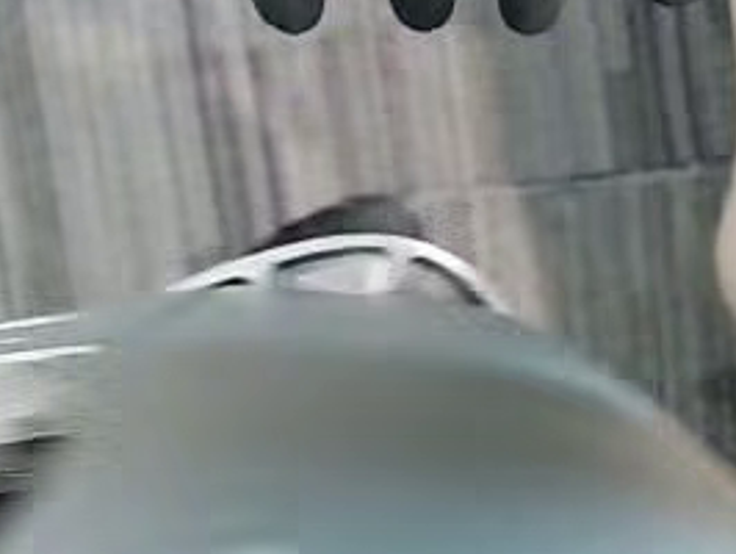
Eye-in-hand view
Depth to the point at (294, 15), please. 0.166 metres
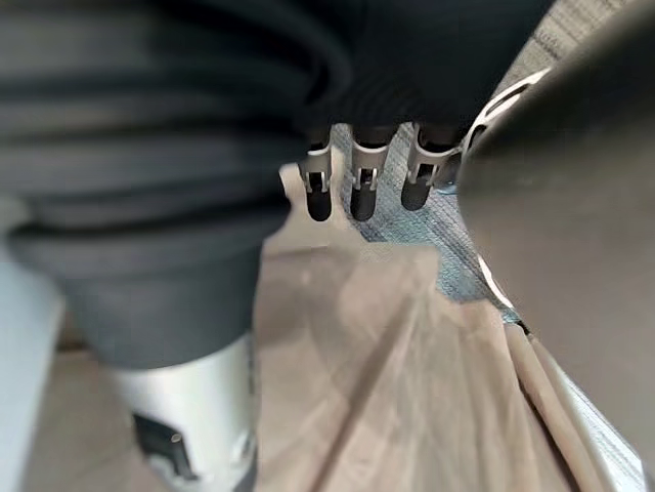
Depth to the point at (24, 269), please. 0.063 metres
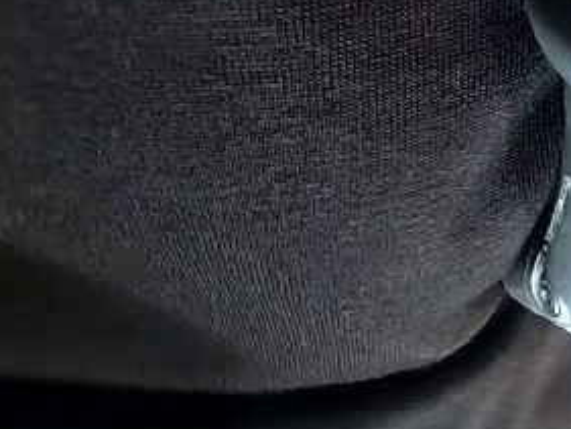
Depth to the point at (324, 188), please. 0.077 metres
